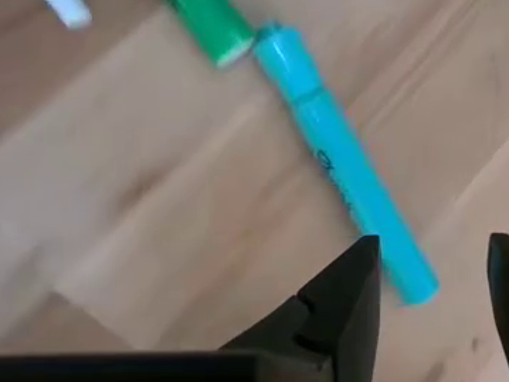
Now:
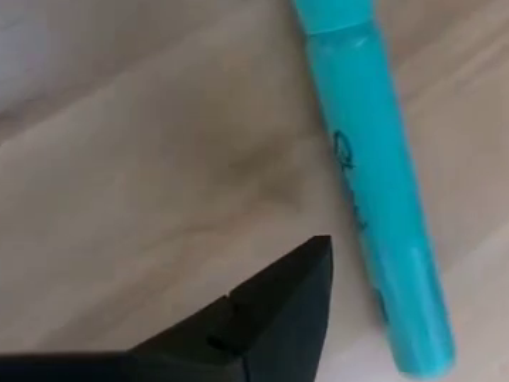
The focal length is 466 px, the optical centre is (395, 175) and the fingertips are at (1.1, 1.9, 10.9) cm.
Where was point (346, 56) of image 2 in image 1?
[312, 106]
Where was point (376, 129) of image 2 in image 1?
[338, 144]
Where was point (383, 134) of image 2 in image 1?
[343, 145]
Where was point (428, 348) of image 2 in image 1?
[420, 285]
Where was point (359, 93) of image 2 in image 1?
[323, 125]
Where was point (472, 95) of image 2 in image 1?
[403, 115]
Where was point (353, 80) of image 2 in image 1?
[318, 119]
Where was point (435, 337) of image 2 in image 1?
[424, 278]
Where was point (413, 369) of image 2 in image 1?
[411, 301]
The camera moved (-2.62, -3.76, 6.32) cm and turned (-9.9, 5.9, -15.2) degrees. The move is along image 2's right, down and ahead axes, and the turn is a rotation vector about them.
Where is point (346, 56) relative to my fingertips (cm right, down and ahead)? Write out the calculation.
Match in image 1: (312, 106)
Lens distortion: small
Without the rotation = (312, 106) rotated by (9.9, -5.9, 15.2) degrees = (291, -9)
Shift in y = -9 - 56 = -65 px
Pixels from centre = -9 - 175 = -184 px
Depth = (focal length · move down - pixels from centre · move ahead) / shift = (466 · (-3.76) - (-184) · 6.32) / (-65) = (-1752.16 - (-1162.88)) / (-65) = -589.28 / (-65) = 9.1 cm
Right of the camera = (x - centre x) · depth / focal length = (346 - 395) · 9.1 / 466 = -1.0 cm
Down from the camera = (y - centre y) · depth / focal length = (56 - 175) · 9.1 / 466 = -2.3 cm
From the fingertips = (right, down, depth) - fingertips = (-1.0, -2.3, 9.1) - (1.1, 1.9, 10.9) = (-2.1, -4.2, -1.8) cm
Would the fingertips close on that exact spot? no
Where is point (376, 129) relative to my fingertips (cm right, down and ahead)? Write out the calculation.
Match in image 1: (338, 144)
Lens distortion: small
Without the rotation = (338, 144) rotated by (9.9, -5.9, 15.2) degrees = (308, 40)
Shift in y = 40 - 129 = -89 px
Pixels from centre = 40 - 175 = -135 px
Depth = (focal length · move down - pixels from centre · move ahead) / shift = (466 · (-3.76) - (-135) · 6.32) / (-89) = (-1752.16 - (-853.2)) / (-89) = -898.96 / (-89) = 10.1 cm
Right of the camera = (x - centre x) · depth / focal length = (376 - 395) · 10.1 / 466 = -0.4 cm
Down from the camera = (y - centre y) · depth / focal length = (129 - 175) · 10.1 / 466 = -1.0 cm
From the fingertips = (right, down, depth) - fingertips = (-0.4, -1.0, 10.1) - (1.1, 1.9, 10.9) = (-1.5, -2.9, -0.8) cm
Would the fingertips close on that exact spot? no
